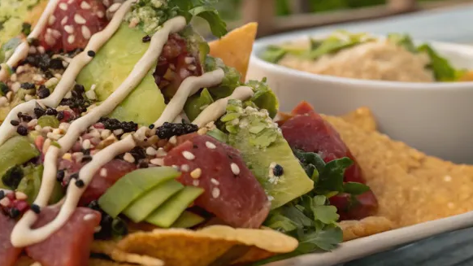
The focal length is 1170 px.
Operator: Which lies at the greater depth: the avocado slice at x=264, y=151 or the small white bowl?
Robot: small white bowl
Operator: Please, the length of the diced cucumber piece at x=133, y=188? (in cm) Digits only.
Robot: 2.5
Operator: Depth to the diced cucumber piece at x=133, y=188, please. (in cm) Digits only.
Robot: 35.0
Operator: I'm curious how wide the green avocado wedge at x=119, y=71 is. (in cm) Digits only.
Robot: 2.6
